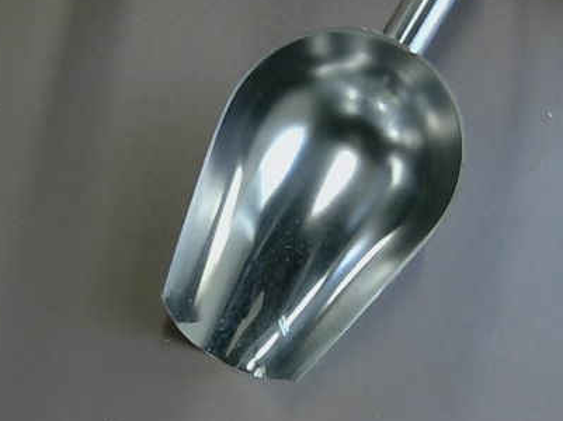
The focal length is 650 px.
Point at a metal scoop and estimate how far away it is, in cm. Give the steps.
Pixel: (327, 180)
Edge pixels: (232, 94), (452, 193)
Size in the image = √((452 − 232)² + (193 − 94)²) = 241 px
True size ≈ 9.5 cm
Depth = focal length × true size ÷ size in the image = 650 × 9.5 ÷ 241 = 25.6 cm
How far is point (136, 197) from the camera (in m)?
0.294
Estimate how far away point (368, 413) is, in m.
0.288
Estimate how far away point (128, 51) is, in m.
0.298
